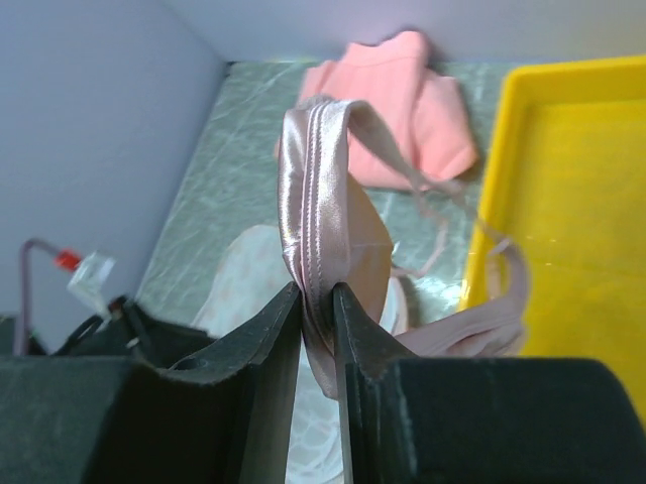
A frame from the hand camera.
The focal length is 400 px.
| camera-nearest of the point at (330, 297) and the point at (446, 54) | The point at (330, 297) |
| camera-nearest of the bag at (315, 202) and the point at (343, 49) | The bag at (315, 202) |
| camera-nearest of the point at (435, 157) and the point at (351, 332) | The point at (351, 332) |
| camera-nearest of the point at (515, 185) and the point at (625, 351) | The point at (625, 351) |
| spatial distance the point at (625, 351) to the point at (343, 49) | 0.58 m |
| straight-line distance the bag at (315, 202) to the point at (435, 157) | 0.41 m |
